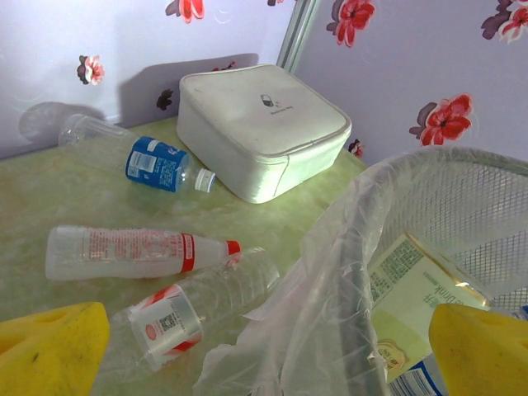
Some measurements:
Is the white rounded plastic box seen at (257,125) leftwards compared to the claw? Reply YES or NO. YES
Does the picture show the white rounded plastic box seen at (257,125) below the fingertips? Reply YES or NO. NO
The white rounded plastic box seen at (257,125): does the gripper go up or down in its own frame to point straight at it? down
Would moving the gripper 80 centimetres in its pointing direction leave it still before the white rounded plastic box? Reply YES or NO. NO
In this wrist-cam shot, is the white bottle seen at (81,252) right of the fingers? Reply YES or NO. NO
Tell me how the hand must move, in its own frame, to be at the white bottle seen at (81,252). 18.3 centimetres to the left, 12.7 centimetres down and 17.6 centimetres forward
